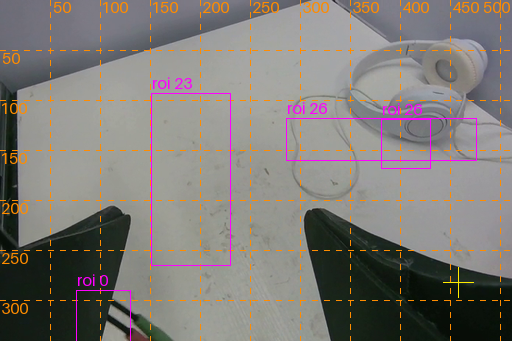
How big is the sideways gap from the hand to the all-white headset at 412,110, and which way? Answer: Roughly 256 millimetres to the right.
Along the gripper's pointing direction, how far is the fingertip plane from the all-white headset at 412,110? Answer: 253 millimetres along the approach axis.
